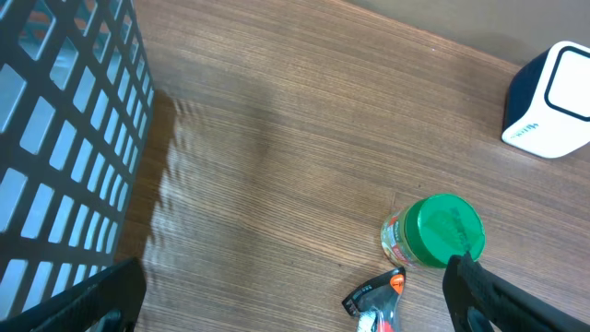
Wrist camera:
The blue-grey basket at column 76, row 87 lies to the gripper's left.
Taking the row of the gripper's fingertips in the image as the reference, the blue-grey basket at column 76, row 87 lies above it.
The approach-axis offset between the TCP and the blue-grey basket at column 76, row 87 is 0.100 metres.
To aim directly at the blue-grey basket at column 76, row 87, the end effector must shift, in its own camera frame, up.
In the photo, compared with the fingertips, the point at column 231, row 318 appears lower.
